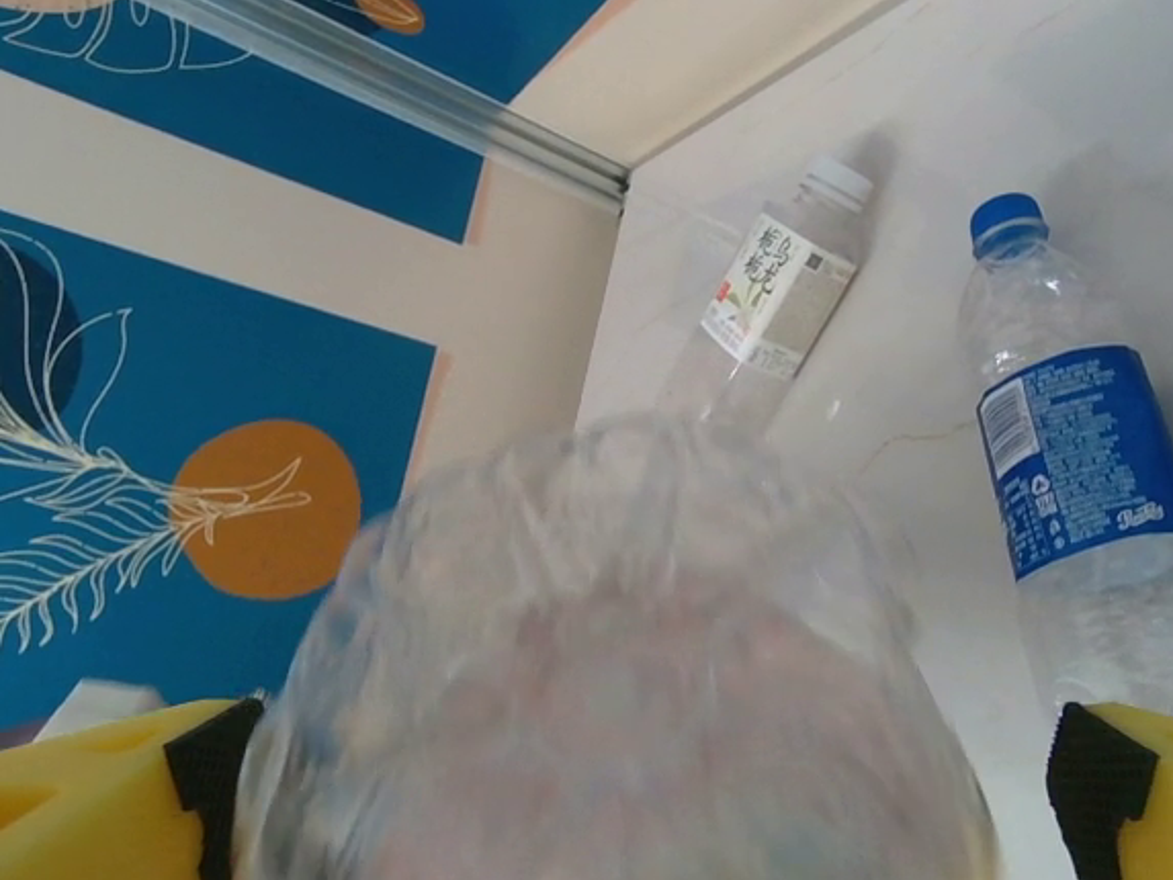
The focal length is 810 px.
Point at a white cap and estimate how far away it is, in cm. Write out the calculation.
Location: (830, 177)
Endpoints: (808, 166), (866, 197)
Apparent size = sqrt((866 - 808)**2 + (197 - 166)**2) = 66 px
Real size ~ 3.9 cm
Distance = focal length * real size / apparent size = 810 * 3.9 / 66 = 47.9 cm
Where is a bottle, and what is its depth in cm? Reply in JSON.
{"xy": [1094, 496], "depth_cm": 27.3}
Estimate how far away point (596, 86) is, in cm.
73.0
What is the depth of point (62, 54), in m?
0.641
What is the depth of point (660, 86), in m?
0.709
